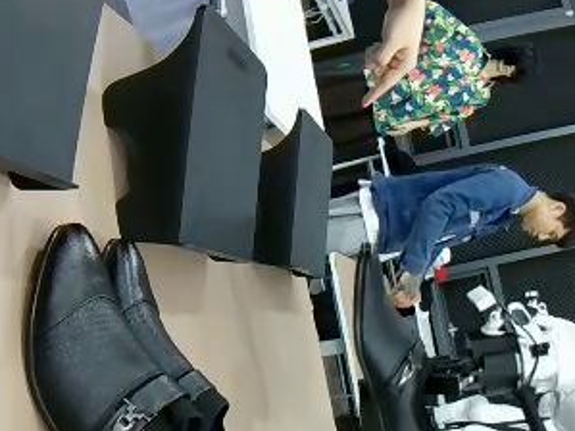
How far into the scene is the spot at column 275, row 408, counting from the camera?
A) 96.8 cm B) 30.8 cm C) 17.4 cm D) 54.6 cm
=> A) 96.8 cm
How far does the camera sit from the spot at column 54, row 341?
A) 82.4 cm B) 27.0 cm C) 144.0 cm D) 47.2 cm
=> D) 47.2 cm
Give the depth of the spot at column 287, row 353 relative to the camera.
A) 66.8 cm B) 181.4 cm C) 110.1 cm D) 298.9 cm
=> C) 110.1 cm
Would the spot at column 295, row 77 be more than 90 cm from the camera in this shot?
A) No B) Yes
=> B) Yes
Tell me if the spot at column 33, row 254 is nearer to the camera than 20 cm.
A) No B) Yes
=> A) No
